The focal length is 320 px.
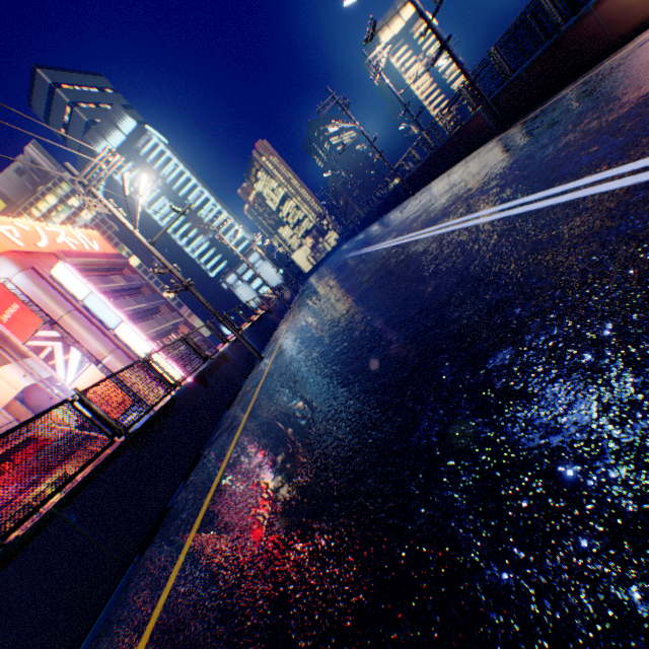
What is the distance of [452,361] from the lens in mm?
2607

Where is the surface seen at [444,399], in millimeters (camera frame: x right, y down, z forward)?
(853, 529, 2303)

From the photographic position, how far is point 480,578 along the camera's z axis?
49.5 inches

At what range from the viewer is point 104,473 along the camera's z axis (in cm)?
516

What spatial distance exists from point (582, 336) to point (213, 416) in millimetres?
8433

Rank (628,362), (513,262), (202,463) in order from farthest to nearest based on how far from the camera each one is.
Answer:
(202,463), (513,262), (628,362)

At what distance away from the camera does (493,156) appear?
9938 millimetres

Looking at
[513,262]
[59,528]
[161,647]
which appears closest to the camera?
[161,647]

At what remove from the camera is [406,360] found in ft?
10.7

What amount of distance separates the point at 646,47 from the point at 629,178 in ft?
21.2

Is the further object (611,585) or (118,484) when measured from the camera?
(118,484)

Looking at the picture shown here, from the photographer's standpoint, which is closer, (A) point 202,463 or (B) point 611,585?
(B) point 611,585

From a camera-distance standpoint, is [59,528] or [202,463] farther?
[202,463]

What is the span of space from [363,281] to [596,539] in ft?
28.4

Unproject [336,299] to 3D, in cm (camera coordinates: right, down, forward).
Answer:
(39, -83, 1081)

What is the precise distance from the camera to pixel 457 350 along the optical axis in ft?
8.80

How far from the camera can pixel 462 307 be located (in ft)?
10.6

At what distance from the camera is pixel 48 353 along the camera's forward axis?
25.6 metres

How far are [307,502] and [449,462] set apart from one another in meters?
1.28

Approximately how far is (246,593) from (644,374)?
8.68 ft

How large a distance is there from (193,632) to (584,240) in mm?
4165

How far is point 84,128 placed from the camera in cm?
7781

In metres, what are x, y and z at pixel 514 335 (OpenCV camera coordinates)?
(1.34, 0.07, 2.29)
